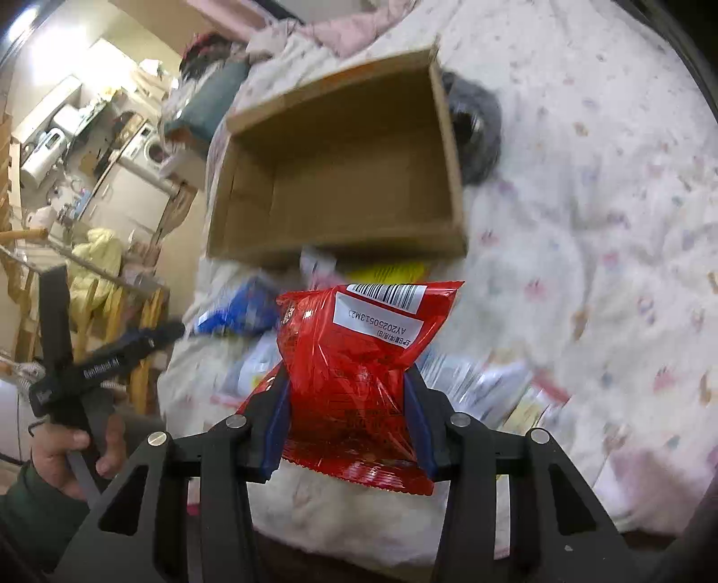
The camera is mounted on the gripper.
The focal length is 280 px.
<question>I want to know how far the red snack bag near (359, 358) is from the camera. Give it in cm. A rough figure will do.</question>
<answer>The red snack bag near (359, 358) lies at roughly 11 cm from the camera.</answer>
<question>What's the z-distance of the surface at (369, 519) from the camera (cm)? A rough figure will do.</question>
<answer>The camera is separated from the surface at (369, 519) by 17 cm.</answer>
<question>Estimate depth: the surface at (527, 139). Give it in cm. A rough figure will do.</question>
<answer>From the lens, the surface at (527, 139) is about 24 cm away.</answer>
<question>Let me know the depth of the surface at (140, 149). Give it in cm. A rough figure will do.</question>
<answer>From where the picture was taken, the surface at (140, 149) is about 186 cm away.</answer>
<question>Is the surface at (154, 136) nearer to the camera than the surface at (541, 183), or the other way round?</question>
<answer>Between the surface at (541, 183) and the surface at (154, 136), the lens is nearest to the surface at (541, 183).</answer>
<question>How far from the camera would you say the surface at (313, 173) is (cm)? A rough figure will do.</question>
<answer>In camera coordinates, the surface at (313, 173) has a depth of 36 cm.</answer>
